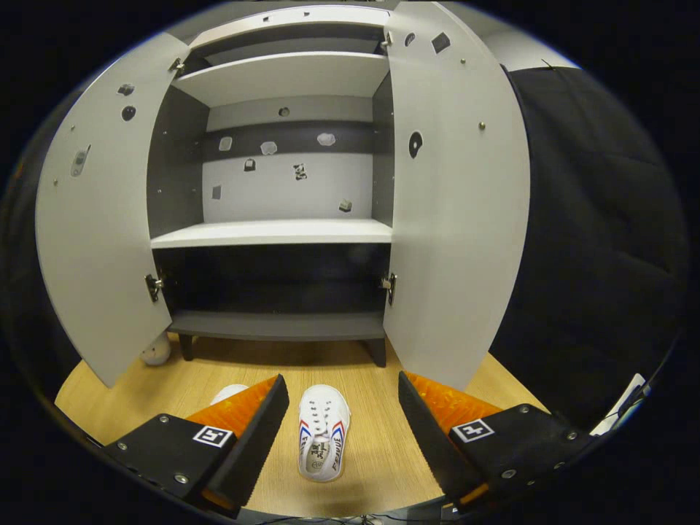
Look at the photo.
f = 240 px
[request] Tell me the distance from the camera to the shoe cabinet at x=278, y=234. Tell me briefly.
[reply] About 37.6 cm.
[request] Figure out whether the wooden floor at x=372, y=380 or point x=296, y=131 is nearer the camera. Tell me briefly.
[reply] Closer: the wooden floor at x=372, y=380
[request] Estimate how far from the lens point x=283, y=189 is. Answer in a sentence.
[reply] Its depth is about 60.7 cm.
